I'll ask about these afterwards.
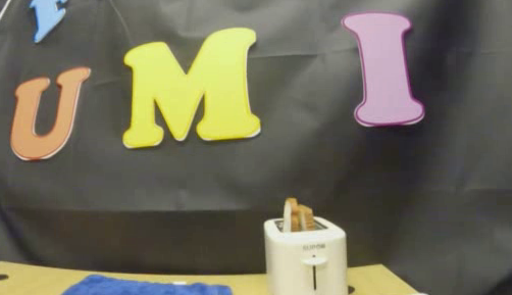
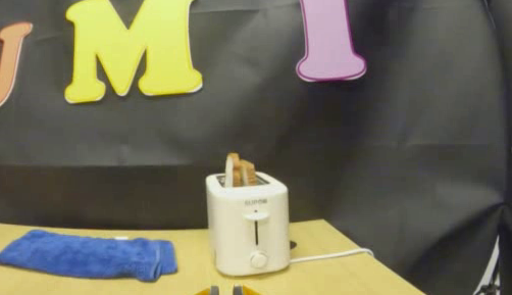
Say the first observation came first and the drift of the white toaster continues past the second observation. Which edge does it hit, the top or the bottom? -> the top
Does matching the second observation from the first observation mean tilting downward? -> yes
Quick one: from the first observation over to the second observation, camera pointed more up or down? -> down
